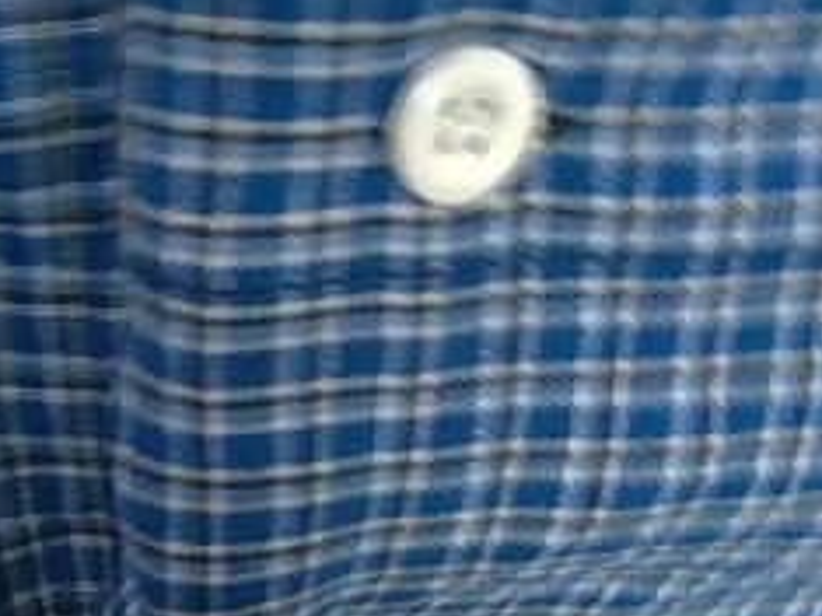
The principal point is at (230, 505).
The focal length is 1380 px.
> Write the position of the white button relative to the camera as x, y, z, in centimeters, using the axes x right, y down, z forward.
(2.2, -3.5, 12.6)
